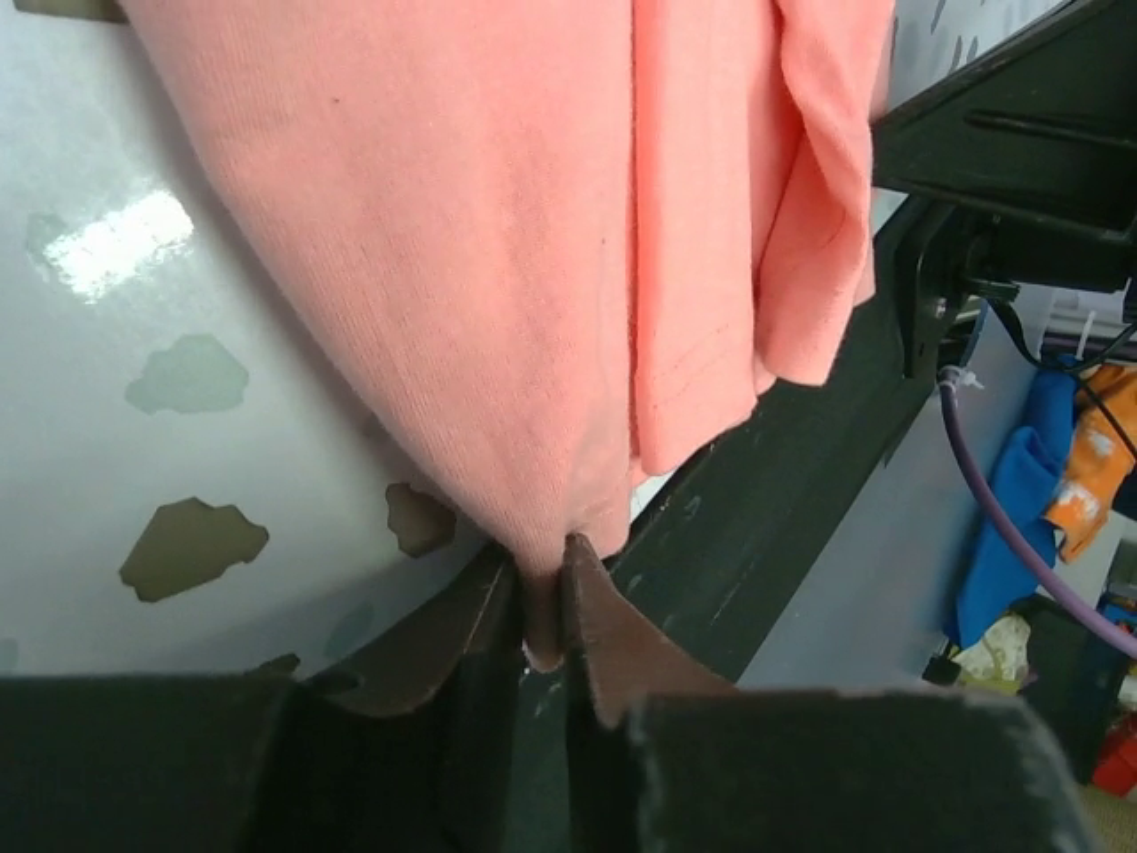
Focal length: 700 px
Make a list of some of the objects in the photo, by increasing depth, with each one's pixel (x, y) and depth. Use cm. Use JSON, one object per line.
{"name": "blue cloth", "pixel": [1025, 477], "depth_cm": 60.2}
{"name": "orange cloth", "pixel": [1097, 466], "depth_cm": 63.2}

